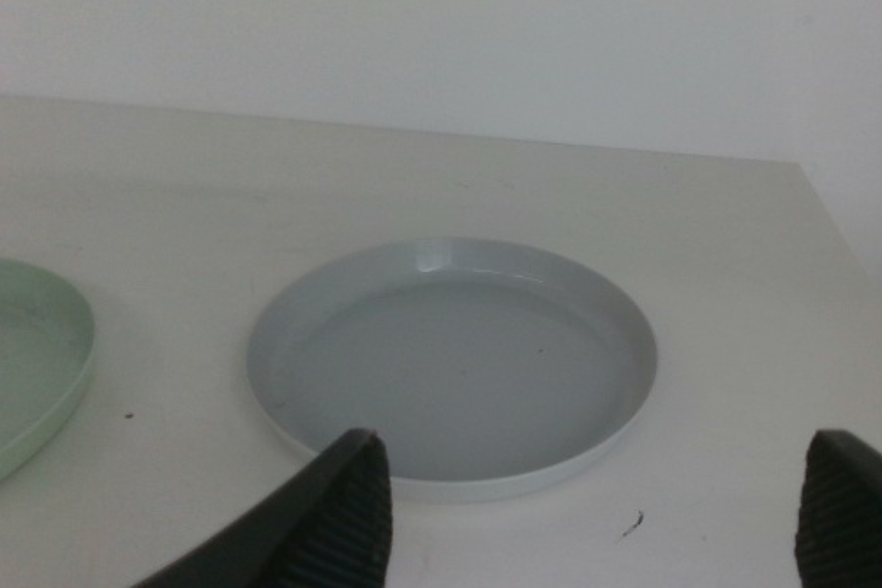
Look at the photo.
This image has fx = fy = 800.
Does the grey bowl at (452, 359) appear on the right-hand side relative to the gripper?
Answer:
No.
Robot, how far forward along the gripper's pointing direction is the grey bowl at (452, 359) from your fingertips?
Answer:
10.0in.
